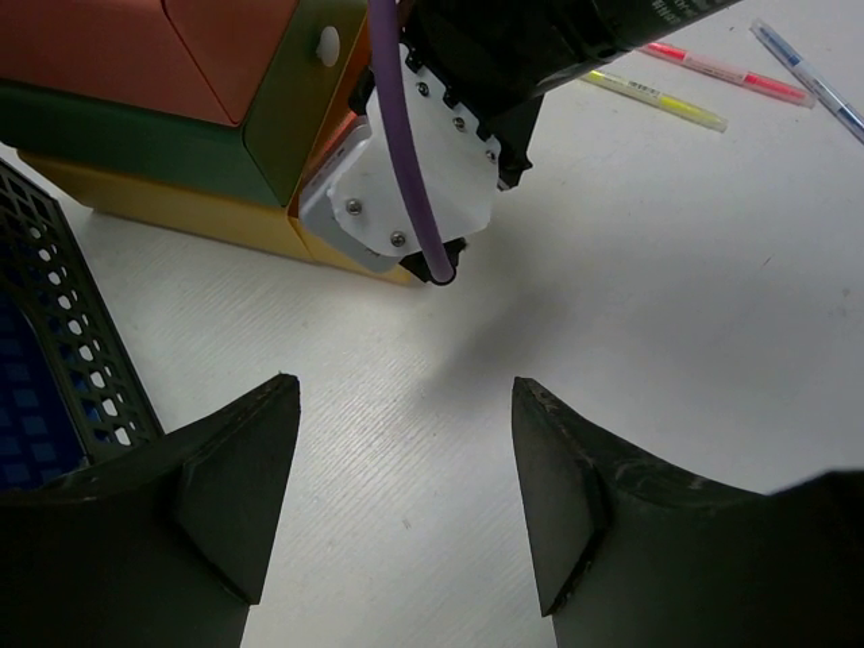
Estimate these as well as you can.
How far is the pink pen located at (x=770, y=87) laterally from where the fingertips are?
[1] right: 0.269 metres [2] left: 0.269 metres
1
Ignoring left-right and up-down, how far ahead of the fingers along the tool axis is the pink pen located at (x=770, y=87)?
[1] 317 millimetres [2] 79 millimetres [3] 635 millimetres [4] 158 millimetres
1
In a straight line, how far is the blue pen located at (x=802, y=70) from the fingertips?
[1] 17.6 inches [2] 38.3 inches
1
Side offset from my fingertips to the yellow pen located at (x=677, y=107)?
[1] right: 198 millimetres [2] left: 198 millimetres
1
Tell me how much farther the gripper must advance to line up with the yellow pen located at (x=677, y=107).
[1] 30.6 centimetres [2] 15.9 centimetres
1
